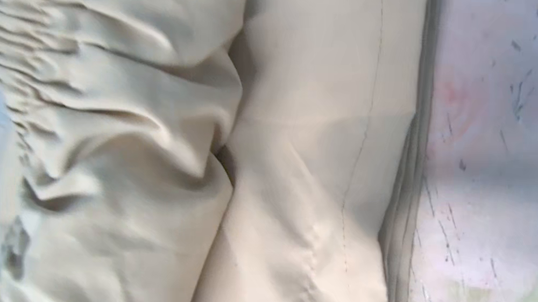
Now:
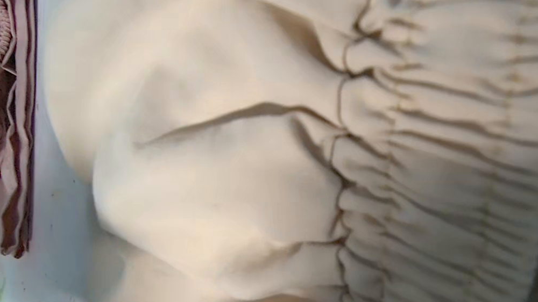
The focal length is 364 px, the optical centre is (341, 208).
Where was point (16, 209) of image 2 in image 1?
out of view
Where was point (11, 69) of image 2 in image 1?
out of view
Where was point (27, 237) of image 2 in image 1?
out of view
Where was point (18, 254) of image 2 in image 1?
out of view
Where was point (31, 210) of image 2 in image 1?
out of view
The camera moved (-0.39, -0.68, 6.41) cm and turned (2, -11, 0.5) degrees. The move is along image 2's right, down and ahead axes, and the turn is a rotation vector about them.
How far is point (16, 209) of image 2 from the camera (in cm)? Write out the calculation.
Match in image 1: out of view, so can't triangulate
Depth by eye ≈ 33.6 cm
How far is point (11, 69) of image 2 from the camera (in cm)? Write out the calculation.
Match in image 1: out of view, so can't triangulate
Depth by eye ≈ 32.4 cm
